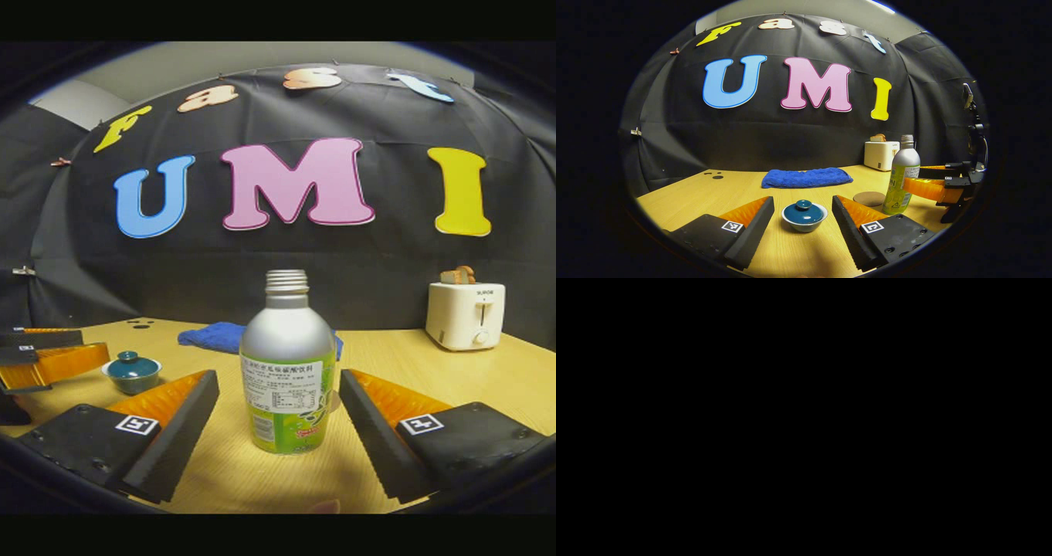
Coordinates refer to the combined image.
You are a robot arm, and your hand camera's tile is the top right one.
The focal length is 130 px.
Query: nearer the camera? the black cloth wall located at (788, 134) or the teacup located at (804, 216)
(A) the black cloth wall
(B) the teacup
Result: (B) the teacup
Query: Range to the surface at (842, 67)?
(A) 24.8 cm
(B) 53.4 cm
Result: (B) 53.4 cm
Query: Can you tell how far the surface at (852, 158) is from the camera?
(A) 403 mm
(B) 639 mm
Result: (B) 639 mm
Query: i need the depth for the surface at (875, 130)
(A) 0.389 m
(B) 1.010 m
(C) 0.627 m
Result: (C) 0.627 m
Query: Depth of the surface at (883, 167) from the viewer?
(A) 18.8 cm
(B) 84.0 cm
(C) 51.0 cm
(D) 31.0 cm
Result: (C) 51.0 cm
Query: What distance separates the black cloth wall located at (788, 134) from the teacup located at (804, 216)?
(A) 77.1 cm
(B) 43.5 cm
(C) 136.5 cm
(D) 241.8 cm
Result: (B) 43.5 cm
